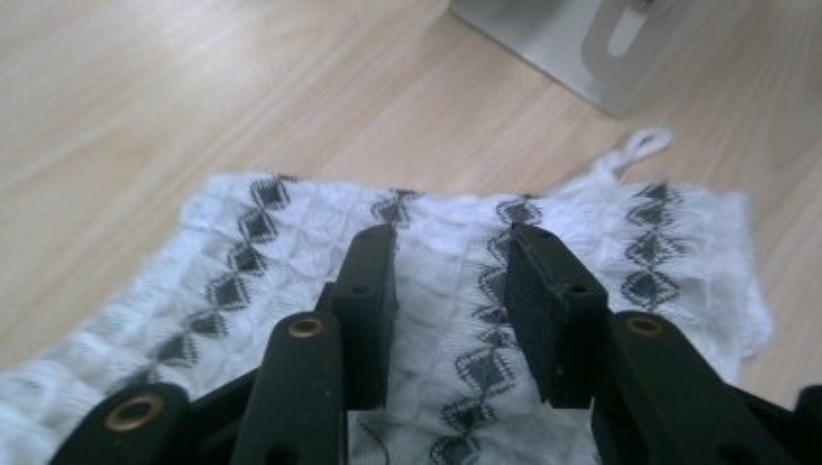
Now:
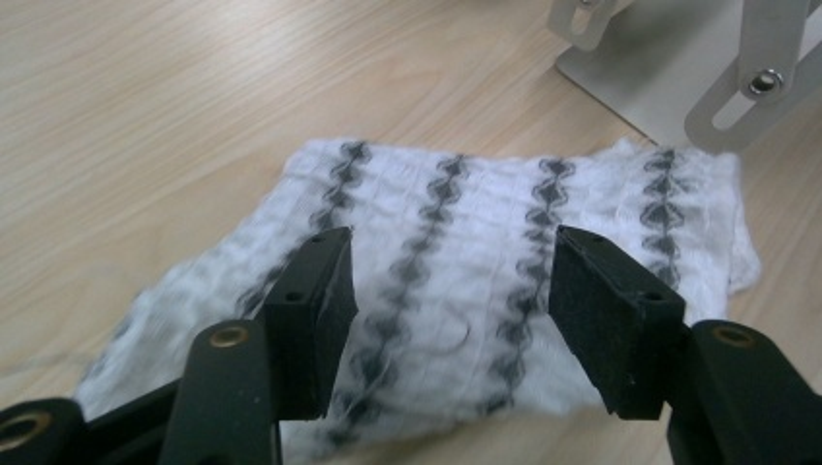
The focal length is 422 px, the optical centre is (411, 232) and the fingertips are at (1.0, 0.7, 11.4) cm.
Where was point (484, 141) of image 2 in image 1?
[371, 98]
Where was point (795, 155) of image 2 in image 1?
[708, 84]
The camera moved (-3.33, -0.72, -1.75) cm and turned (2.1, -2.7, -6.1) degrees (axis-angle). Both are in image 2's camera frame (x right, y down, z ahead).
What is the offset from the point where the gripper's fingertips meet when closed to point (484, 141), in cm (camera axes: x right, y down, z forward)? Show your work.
Match in image 1: (371, 98)
Lens distortion: small
Without the rotation = (371, 98) rotated by (-2.1, 2.7, 6.1) degrees = (405, 113)
Disparity in x = 405 - 484 = -79 px
Pixels from centre = 405 - 411 = -6 px
Depth = (focal length * move right - pixels from centre * move ahead) / disparity = (422 * (-3.33) - (-6) * (-1.75)) / (-79) = (-1405.26 - 10.5) / (-79) = -1415.76 / (-79) = 17.9 cm
Right of the camera = (x - centre x) * depth / focal length = (484 - 411) * 17.9 / 422 = 3.1 cm
Down from the camera = (y - centre y) * depth / focal length = (141 - 232) * 17.9 / 422 = -3.9 cm
Offset = (right, down, depth) - fingertips = (3.1, -3.9, 17.9) - (1.0, 0.7, 11.4) = (2.1, -4.6, 6.5) cm
If I closed now, would that point be between the fingertips? no
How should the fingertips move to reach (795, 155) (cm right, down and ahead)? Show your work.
Match in image 1: (708, 84)
Lens distortion: small
Without the rotation = (708, 84) rotated by (-2.1, 2.7, 6.1) degrees = (749, 130)
Disparity in x = 749 - 795 = -46 px
Pixels from centre = 749 - 411 = 338 px
Depth = (focal length * move right - pixels from centre * move ahead) / disparity = (422 * (-3.33) - 338 * (-1.75)) / (-46) = (-1405.26 - (-591.5)) / (-46) = -813.76 / (-46) = 17.7 cm
Right of the camera ~ 16.3 cm
Down from the camera ~ -3.3 cm
Offset = (right, down, depth) - fingertips = (16.3, -3.3, 17.7) - (1.0, 0.7, 11.4) = (15.3, -4.0, 6.3) cm
If I closed now, would that point be between the fingertips? no
